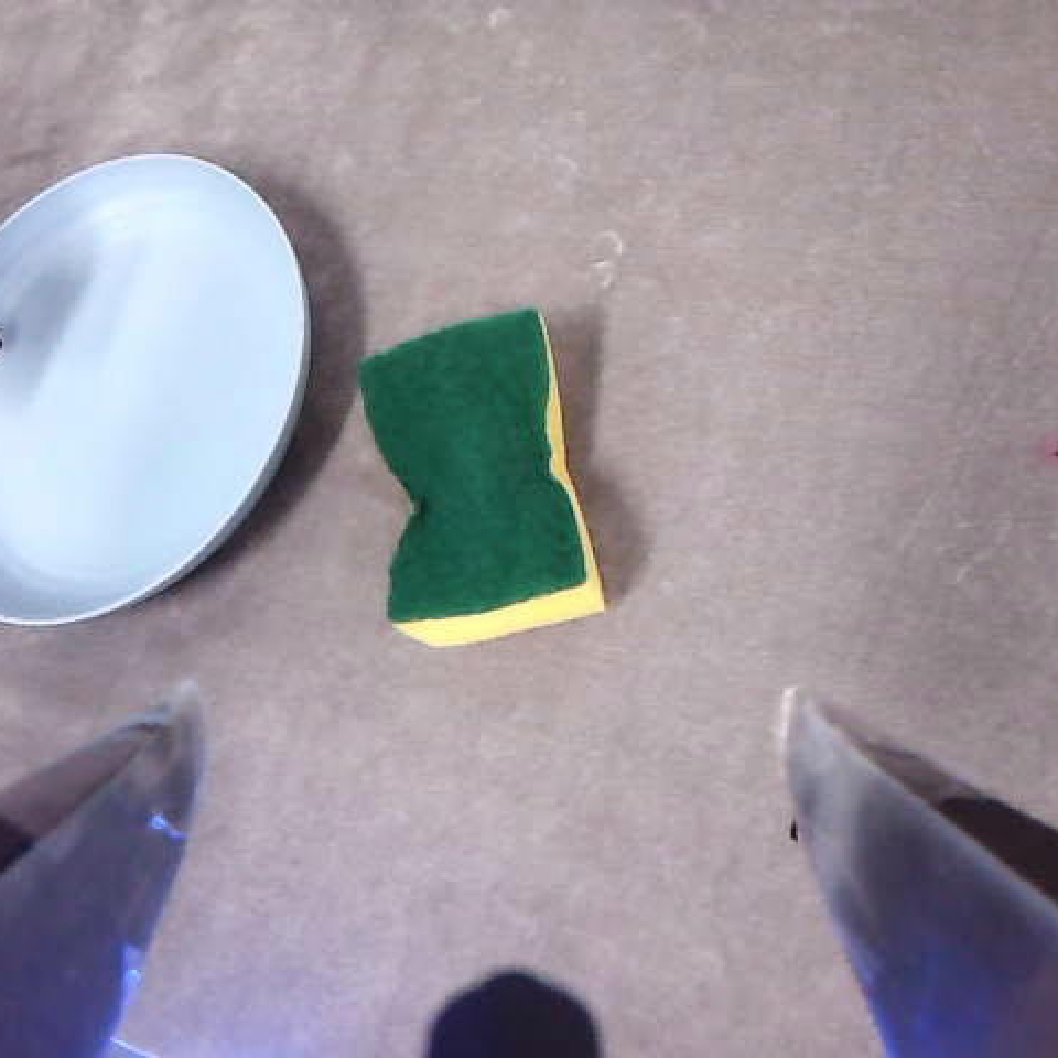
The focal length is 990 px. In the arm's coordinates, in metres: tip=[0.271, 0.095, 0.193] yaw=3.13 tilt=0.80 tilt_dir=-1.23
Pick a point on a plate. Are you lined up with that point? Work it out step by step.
Plate: at (71, 468)
Going straight down, the gripper lands at: (694, 825)
Error right in the picture ≈ -0.250 m
Error up in the picture ≈ 0.146 m
Picture right, in the arm's axes = (cos(yaw), sin(yaw)) = (cos(3.13), sin(3.13)) = (-1.000, 0.012)
Picture up, in the arm's axes = (-sin(yaw), cos(yaw)) = (-0.012, -1.000)
Move = error right × picture right + error up × picture up = -0.250 × (-1.000, 0.012) + 0.146 × (-0.012, -1.000) = (0.248, -0.149) m
Target = tip + move = (0.271, 0.095) + (0.248, -0.149) = (0.519, -0.054) m
Length of the move = √(0.248² + (-0.149)²) = 0.289 m
Lined up (within 0.02 m)? 0.289 ≥ 0.02, so no
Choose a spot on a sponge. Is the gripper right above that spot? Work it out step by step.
Sponge: at (492, 560)
Going straight down, the gripper lands at: (694, 825)
Error right in the picture ≈ -0.052 m
Error up in the picture ≈ 0.076 m
Picture right, in the arm's axes = (cos(yaw), sin(yaw)) = (cos(3.13), sin(3.13)) = (-1.000, 0.012)
Picture up, in the arm's axes = (-sin(yaw), cos(yaw)) = (-0.012, -1.000)
Move = error right × picture right + error up × picture up = -0.052 × (-1.000, 0.012) + 0.076 × (-0.012, -1.000) = (0.051, -0.077) m
Target = tip + move = (0.271, 0.095) + (0.051, -0.077) = (0.322, 0.018) m
Length of the move = √(0.051² + (-0.077)²) = 0.092 m
Lined up (within 0.02 m)? 0.092 ≥ 0.02, so no
